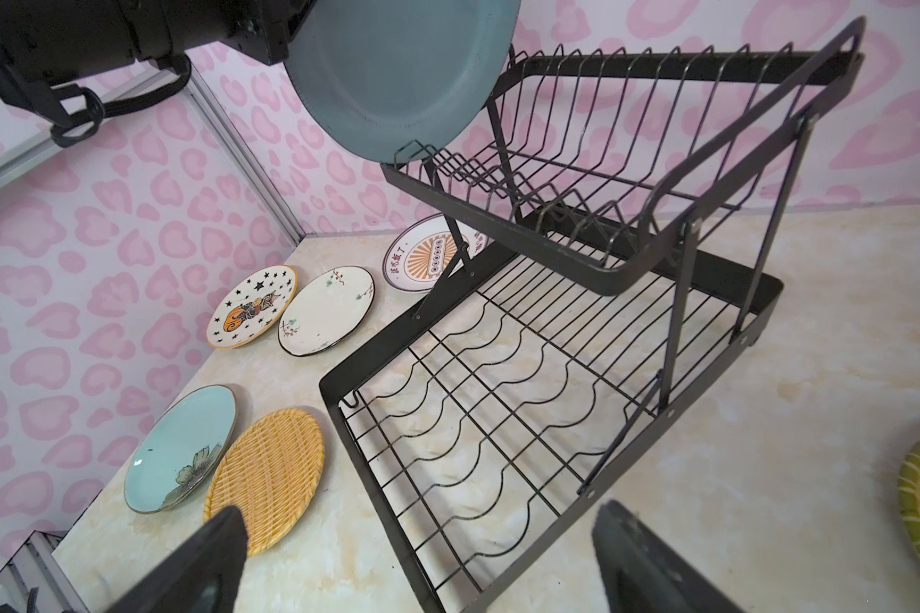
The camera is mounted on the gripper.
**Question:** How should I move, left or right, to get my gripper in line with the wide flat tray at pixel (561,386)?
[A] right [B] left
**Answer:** [A]

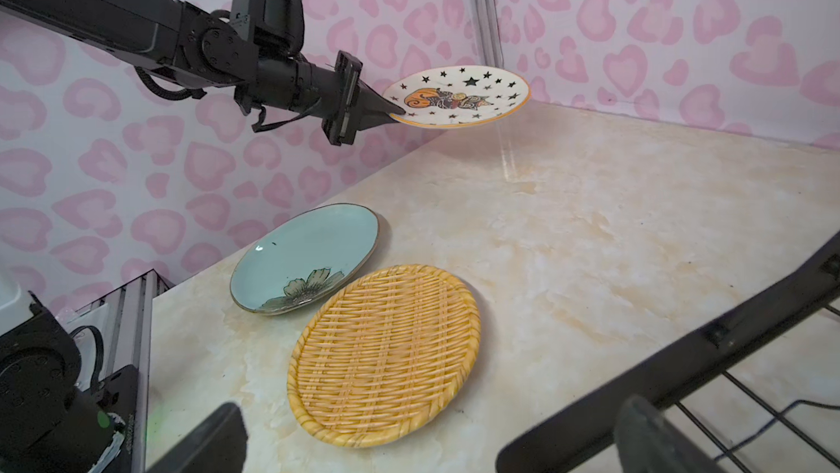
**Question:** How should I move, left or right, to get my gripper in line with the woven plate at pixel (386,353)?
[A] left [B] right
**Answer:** [A]

